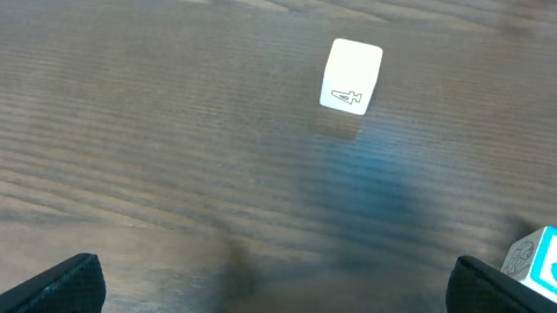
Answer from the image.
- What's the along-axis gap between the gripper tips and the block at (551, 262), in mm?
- 49 millimetres.
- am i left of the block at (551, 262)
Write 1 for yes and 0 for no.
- 1
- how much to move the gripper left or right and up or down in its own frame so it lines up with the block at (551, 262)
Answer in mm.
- 119 millimetres right, then 43 millimetres down.
